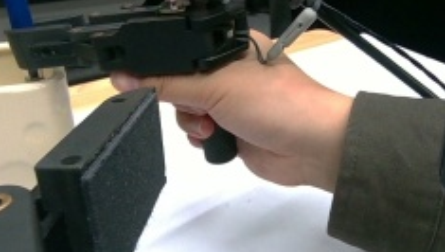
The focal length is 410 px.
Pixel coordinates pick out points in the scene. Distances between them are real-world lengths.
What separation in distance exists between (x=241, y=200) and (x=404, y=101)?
0.171 meters

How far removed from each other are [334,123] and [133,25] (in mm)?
119

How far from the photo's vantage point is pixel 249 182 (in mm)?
364

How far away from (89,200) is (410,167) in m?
0.170

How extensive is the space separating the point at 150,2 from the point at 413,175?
19.1 cm

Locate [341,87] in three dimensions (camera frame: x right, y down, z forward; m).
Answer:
(0.158, -0.050, 0.530)

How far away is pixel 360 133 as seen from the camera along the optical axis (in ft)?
0.694

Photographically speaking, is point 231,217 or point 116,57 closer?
point 116,57

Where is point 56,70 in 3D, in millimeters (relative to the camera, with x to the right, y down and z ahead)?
(-110, -37, 292)

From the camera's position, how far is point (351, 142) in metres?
0.212

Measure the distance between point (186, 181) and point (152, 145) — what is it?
0.263m

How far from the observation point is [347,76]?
1.826 feet

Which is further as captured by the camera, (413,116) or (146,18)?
(146,18)

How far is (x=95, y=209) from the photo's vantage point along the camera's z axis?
3.08 inches

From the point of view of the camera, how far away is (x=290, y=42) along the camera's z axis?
0.758ft

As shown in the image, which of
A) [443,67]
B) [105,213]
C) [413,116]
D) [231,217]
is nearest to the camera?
[105,213]

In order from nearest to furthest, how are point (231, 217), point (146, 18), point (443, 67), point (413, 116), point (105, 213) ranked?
point (105, 213) < point (413, 116) < point (146, 18) < point (231, 217) < point (443, 67)

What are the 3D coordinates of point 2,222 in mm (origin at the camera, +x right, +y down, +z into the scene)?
(-35, 16, 70)

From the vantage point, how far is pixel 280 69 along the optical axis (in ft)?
0.793

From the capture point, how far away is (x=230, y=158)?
0.960ft

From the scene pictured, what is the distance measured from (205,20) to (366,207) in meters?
0.129

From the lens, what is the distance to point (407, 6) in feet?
3.703

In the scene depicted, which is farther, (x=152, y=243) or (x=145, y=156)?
(x=152, y=243)
